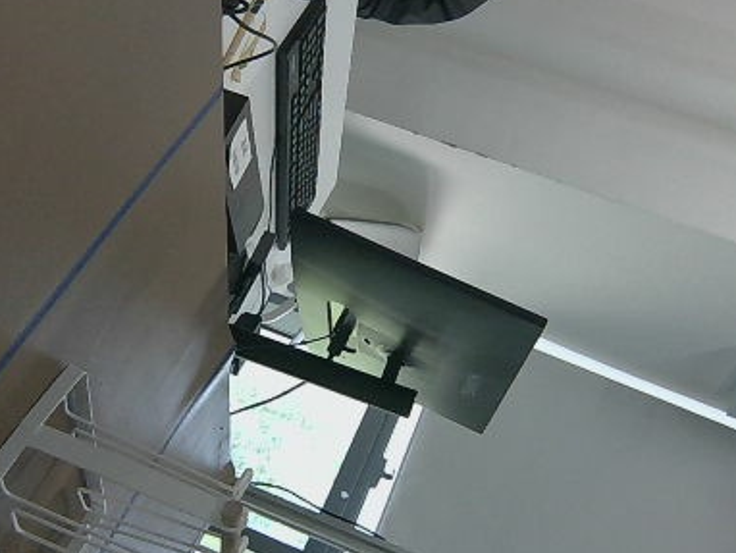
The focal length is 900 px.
Less than 4 meters from the camera: is that where point (690, 58) is? (Y/N)

Y

Less than 0.49 meters from the camera: is that where point (409, 392) is? (Y/N)

N

Less than 0.5 meters from the camera: is that where point (442, 343) is? (Y/N)

N

Less than 1.4 meters from the camera: is that where point (704, 95) is? (Y/N)

N

Less than 3 meters from the camera: is that where point (326, 51) is? (Y/N)

Y

Less than 2 meters from the camera: is that where point (351, 542) is? (Y/N)

Y

